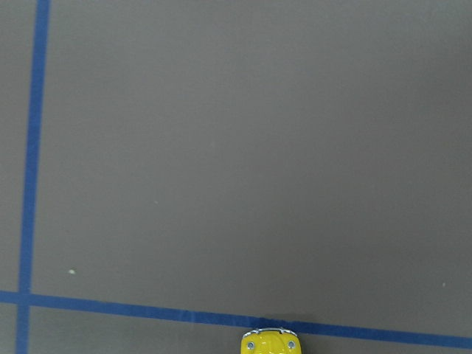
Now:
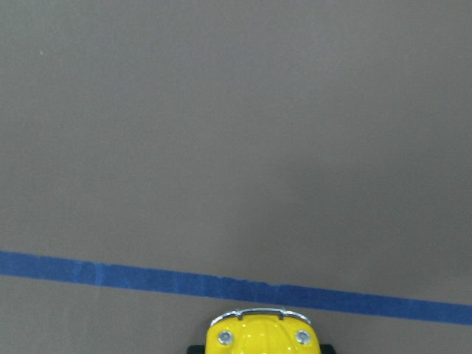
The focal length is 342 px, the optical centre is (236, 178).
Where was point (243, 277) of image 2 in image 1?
[271, 317]
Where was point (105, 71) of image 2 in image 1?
[189, 207]
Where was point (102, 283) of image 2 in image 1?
[194, 321]
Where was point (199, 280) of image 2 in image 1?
[246, 319]
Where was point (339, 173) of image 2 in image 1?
[329, 257]
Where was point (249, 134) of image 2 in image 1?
[273, 237]
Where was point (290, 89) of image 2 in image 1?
[298, 209]
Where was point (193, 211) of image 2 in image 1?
[242, 282]
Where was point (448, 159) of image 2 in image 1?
[401, 245]
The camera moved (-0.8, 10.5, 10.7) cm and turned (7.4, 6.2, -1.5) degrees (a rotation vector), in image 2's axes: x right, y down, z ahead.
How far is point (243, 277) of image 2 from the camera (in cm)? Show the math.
In image 1: (271, 317)
Lens distortion: small
Without the rotation = (271, 317) rotated by (-7.4, -6.2, 1.5) degrees = (230, 371)
Parallax in y = 371 − 277 = 94 px
Pixels from centre = 371 − 178 = 193 px
Depth = (focal length × move down − pixels from centre × move ahead) / parallax = (342 × 10.5 − 193 × 10.7) / 94 = (3591 − 2065.1) / 94 = 1525.9 / 94 = 16.2 cm
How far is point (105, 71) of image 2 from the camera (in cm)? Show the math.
In image 1: (189, 207)
Lens distortion: small
Without the rotation = (189, 207) rotated by (-7.4, -6.2, 1.5) degrees = (148, 252)
Parallax in y = 252 − 71 = 181 px
Pixels from centre = 252 − 178 = 74 px
Depth = (focal length × move down − pixels from centre × move ahead) / parallax = (342 × 10.5 − 74 × 10.7) / 181 = (3591 − 791.8) / 181 = 2799.2 / 181 = 15.5 cm
